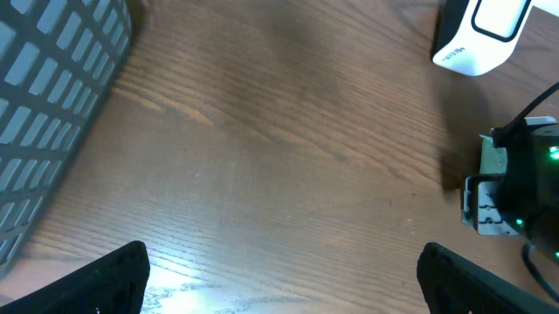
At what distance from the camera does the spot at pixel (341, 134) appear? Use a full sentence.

Seen from the camera, the spot at pixel (341, 134) lies at a depth of 38.7 centimetres.

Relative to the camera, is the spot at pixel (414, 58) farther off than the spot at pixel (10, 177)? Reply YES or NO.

YES

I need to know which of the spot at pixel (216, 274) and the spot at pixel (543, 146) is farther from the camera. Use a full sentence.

Of the spot at pixel (216, 274) and the spot at pixel (543, 146), the one with the larger depth is the spot at pixel (216, 274).

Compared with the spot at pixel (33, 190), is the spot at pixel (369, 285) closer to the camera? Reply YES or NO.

NO

